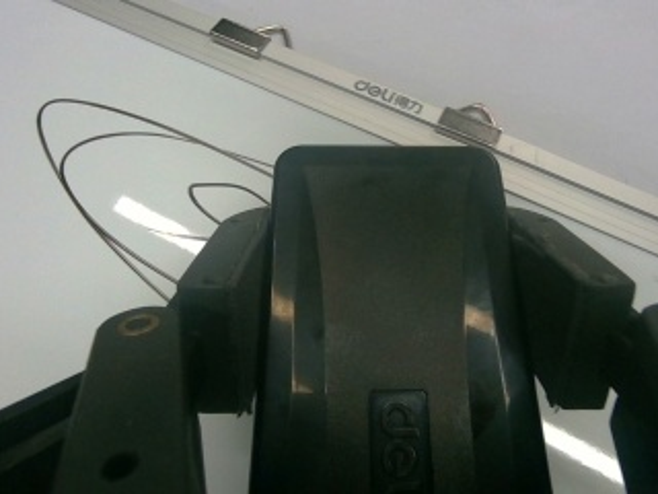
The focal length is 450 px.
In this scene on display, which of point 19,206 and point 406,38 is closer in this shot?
point 19,206

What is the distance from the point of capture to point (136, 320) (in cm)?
7.2

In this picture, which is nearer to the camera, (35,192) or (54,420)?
(54,420)

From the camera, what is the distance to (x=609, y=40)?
162 mm

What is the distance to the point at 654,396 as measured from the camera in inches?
2.29

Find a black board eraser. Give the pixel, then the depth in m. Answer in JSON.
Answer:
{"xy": [385, 309], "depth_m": 0.080}

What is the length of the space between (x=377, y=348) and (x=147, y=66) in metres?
0.12

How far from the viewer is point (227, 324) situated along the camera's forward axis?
2.80 inches

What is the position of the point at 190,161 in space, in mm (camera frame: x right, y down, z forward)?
(-40, -25, 133)

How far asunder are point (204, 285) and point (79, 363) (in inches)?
2.44

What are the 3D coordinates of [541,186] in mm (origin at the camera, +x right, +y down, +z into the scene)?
(61, -17, 125)

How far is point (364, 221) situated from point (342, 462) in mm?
43

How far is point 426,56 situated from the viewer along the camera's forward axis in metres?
0.16

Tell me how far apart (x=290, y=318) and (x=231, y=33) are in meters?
0.11

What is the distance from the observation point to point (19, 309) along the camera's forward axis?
0.12 meters

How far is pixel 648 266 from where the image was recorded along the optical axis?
0.12 meters

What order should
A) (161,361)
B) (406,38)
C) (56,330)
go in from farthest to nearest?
(406,38), (56,330), (161,361)

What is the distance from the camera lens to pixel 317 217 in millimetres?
90
